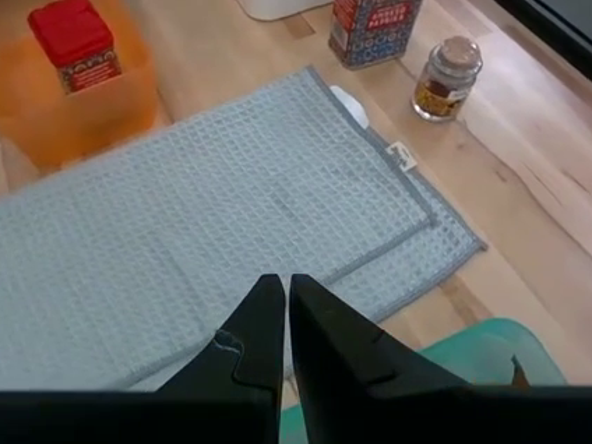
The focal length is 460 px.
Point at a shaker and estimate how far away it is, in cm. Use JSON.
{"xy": [448, 76], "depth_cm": 34.5}
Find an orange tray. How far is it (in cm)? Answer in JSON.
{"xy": [2, 91], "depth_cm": 40.7}
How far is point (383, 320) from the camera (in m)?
0.300
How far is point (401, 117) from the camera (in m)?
0.386
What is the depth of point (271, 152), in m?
0.365
